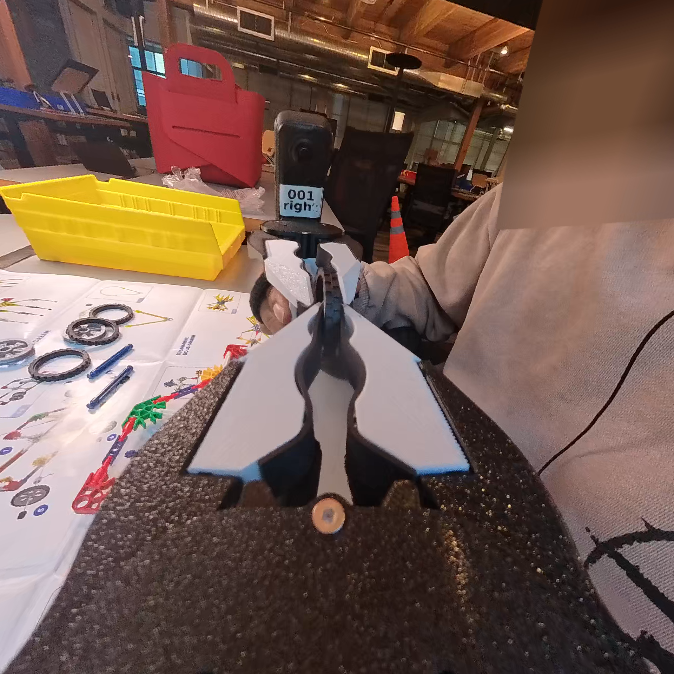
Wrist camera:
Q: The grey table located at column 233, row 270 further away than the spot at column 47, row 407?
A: Yes
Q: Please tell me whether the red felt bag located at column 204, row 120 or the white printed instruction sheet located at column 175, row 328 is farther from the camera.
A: red felt bag
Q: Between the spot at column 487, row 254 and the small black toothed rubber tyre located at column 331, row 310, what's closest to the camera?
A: small black toothed rubber tyre located at column 331, row 310
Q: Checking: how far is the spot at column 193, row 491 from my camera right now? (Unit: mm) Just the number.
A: 60
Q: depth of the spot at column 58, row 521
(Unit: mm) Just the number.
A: 179
